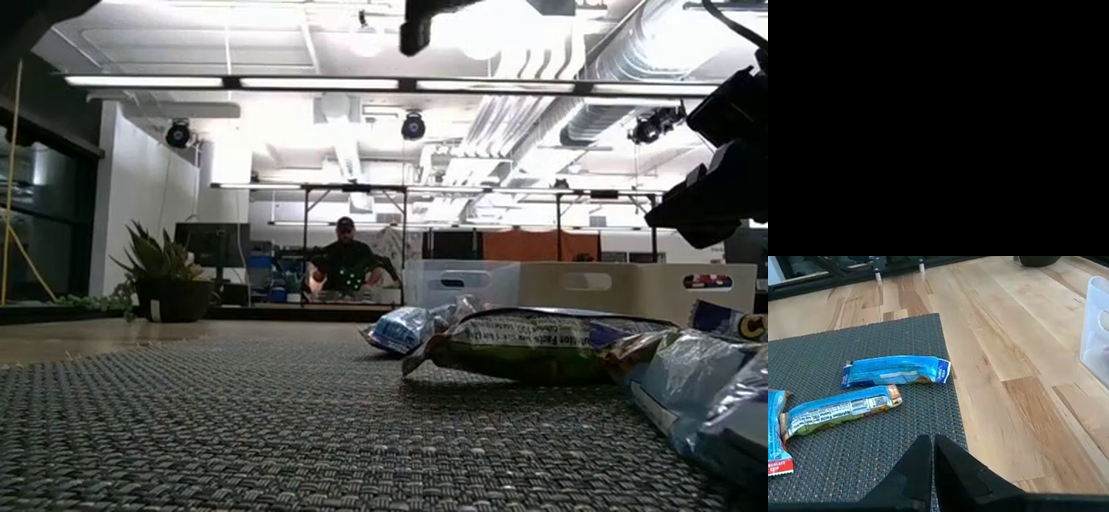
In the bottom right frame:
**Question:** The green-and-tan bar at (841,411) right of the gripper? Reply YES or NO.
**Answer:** NO

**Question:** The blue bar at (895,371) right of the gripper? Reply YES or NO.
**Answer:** NO

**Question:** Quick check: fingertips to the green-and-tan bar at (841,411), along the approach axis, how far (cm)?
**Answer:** roughly 15.2 cm

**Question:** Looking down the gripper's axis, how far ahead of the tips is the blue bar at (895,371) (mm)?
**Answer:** roughly 195 mm

